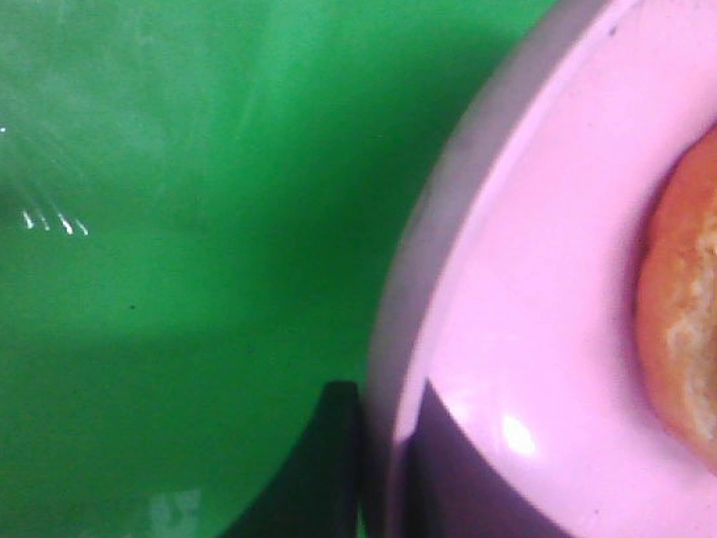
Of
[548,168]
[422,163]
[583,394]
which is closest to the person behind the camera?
[548,168]

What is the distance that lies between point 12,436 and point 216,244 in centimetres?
7.3

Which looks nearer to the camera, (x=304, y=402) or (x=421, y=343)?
(x=421, y=343)

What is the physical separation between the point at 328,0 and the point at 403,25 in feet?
0.093

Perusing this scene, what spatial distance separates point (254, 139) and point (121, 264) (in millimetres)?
51

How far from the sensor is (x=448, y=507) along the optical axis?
0.075 m

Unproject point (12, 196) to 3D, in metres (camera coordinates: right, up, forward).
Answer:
(-0.083, 0.017, 0.158)

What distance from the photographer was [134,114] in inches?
6.61

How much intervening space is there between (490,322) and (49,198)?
111 millimetres

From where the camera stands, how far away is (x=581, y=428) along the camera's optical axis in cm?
14.9

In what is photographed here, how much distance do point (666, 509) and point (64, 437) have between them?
158 mm

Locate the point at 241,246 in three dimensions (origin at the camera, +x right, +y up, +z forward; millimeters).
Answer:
(-35, 7, 196)

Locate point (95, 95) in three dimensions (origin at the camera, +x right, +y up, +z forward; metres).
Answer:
(-0.065, 0.043, 0.161)

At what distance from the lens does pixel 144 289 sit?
0.183 metres

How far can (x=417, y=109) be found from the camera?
218 mm

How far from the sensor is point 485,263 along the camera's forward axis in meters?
0.122

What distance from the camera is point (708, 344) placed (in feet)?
0.471

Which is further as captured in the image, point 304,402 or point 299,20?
point 304,402

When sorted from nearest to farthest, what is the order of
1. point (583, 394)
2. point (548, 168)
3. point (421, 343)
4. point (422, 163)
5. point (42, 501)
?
point (421, 343), point (548, 168), point (583, 394), point (42, 501), point (422, 163)

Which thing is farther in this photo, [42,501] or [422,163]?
[422,163]

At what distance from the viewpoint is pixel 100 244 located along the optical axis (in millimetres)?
173

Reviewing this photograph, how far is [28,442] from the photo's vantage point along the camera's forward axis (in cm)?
17.8

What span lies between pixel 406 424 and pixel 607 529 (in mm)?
87
